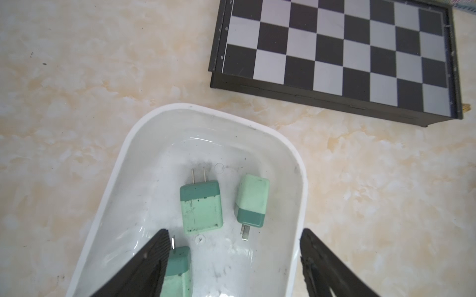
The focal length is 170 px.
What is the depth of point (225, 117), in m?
0.149
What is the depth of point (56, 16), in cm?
21.6
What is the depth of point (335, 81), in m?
0.195
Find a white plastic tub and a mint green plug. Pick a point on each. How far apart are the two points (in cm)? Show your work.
White plastic tub: at (184, 137), depth: about 20.2 cm
Mint green plug: at (177, 287), depth: about 15.6 cm
Offset in the image plane: about 13.4 cm
Depth offset = 20.2 - 15.6 = 4.6 cm
Total distance = sqrt(offset in the image plane^2 + depth offset^2) = sqrt(13.4^2 + 4.6^2) = 14.2 cm
